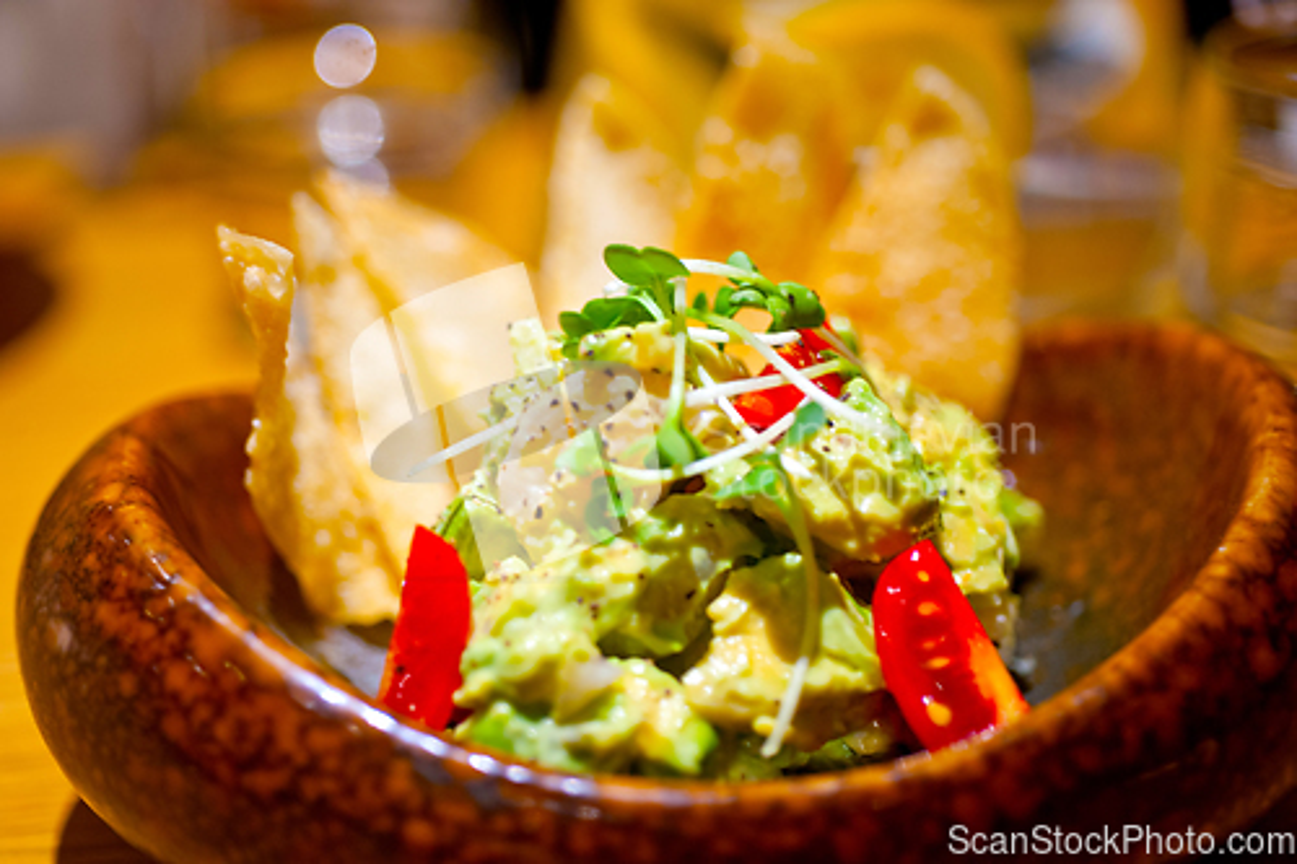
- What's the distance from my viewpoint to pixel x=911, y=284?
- 0.301 m
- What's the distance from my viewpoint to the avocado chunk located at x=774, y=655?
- 0.195 m
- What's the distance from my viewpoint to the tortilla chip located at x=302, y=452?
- 0.252 m
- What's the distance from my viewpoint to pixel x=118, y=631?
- 0.185 m
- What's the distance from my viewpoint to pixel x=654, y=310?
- 0.224 m
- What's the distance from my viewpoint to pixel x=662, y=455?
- 0.206 m
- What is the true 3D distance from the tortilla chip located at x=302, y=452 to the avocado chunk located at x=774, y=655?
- 0.100 m
